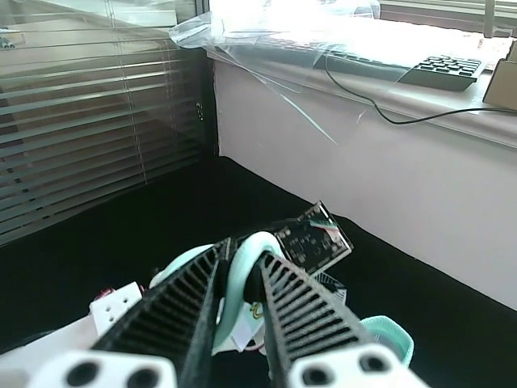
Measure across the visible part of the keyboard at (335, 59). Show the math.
Physical size ≈ 36.7 cm
Opposite edges: (239, 48), (478, 77)
Apparent size = √((478 - 239)² + (77 - 48)²) = 241 px
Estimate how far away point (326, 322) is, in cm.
9.4
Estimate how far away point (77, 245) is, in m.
0.651
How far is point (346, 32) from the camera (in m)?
0.660
